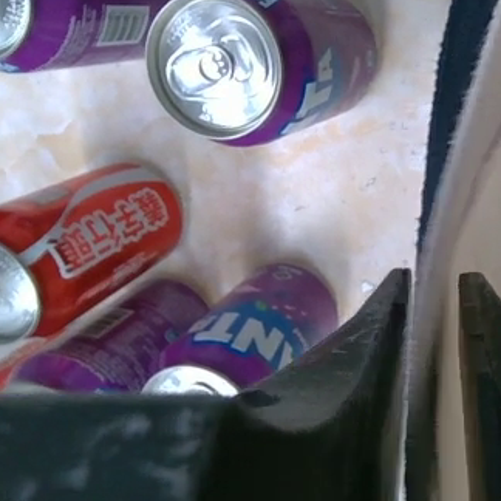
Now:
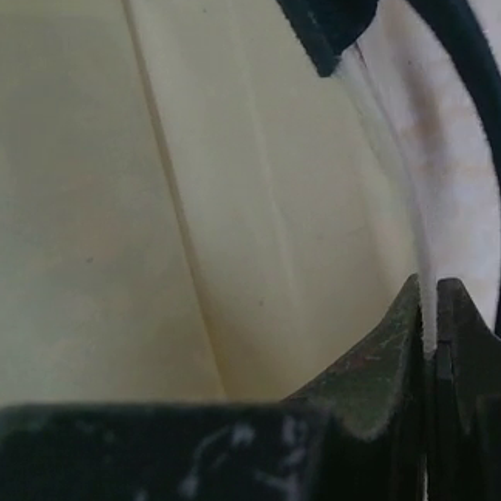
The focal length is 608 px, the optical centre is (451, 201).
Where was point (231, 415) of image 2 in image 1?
on the gripper
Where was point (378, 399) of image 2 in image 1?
on the gripper
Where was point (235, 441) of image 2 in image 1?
on the gripper
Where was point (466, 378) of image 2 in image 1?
on the gripper
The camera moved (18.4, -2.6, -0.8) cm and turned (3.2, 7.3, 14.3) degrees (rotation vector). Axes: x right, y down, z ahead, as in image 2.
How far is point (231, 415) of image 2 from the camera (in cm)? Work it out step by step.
Match in image 1: it moves with the camera, so can't triangulate
Depth by eye ~ 3.4 cm
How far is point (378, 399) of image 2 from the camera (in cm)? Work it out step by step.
Match in image 1: it moves with the camera, so can't triangulate
Depth by eye ~ 7.6 cm
